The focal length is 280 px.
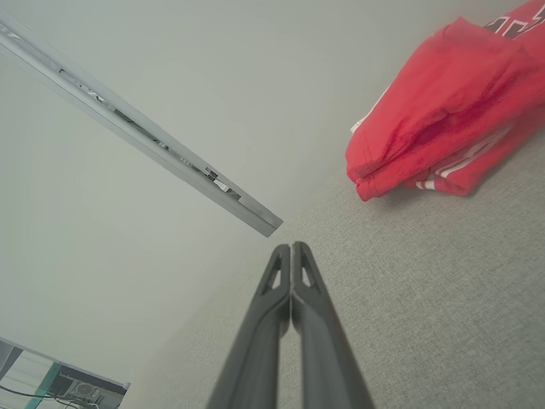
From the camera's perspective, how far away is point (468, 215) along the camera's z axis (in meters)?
0.193

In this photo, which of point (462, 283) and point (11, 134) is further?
point (11, 134)

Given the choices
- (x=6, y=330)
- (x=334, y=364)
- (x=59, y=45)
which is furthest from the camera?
(x=6, y=330)

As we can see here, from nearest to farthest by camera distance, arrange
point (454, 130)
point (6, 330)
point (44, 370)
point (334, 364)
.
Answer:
point (334, 364) < point (454, 130) < point (6, 330) < point (44, 370)

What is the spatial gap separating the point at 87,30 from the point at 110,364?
1043 mm

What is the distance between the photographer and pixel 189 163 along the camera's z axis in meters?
0.606

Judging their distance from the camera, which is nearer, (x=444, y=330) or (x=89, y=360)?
(x=444, y=330)

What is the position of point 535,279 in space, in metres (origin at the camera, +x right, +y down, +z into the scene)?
(0.142, 0.041, 0.139)

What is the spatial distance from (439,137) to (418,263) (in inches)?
3.88

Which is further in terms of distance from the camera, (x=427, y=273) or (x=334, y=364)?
(x=427, y=273)

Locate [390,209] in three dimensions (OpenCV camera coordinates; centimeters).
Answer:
(11.4, 0.5, 26.4)

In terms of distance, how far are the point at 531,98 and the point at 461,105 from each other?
4.0 centimetres

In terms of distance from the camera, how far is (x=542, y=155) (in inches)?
6.85

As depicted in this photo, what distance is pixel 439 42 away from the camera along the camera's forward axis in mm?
242

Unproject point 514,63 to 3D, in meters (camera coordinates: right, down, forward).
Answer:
(0.162, -0.095, 0.172)

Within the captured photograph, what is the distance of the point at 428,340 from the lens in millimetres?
165

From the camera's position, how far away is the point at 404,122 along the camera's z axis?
0.222 m

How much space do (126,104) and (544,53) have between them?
0.591 meters

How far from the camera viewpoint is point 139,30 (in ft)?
1.519

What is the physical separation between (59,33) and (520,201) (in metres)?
0.652

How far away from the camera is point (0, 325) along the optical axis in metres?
0.880

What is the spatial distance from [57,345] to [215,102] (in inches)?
38.54

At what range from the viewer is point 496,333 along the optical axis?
140mm
